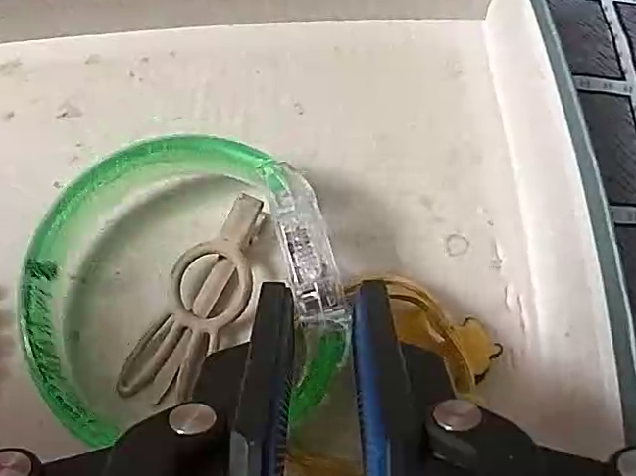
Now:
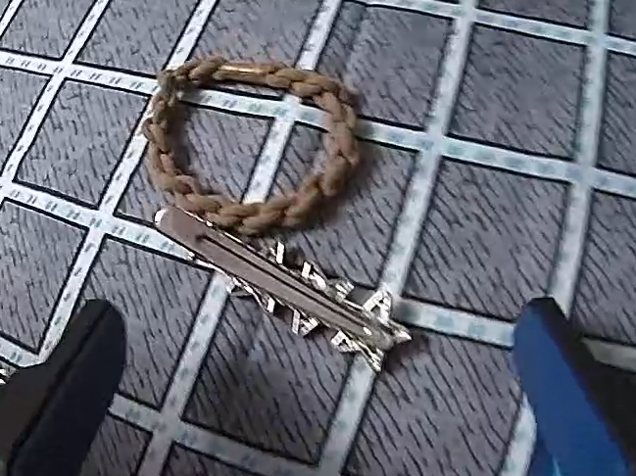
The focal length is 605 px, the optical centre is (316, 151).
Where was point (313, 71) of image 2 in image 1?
out of view
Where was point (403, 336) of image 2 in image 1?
out of view
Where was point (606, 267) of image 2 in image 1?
out of view
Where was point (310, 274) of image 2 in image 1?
out of view
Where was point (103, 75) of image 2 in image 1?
out of view
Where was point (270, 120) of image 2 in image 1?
out of view
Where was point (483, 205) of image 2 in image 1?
out of view
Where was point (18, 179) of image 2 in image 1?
out of view
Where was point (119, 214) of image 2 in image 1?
out of view
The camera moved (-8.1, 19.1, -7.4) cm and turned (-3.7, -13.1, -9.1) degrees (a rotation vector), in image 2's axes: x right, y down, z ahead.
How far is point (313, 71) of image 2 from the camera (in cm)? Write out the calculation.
Same point in image 1: out of view, so can't triangulate
Estimated depth ≈ 16.3 cm
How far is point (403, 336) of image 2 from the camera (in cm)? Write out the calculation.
Same point in image 1: out of view, so can't triangulate
Estimated depth ≈ 13.0 cm
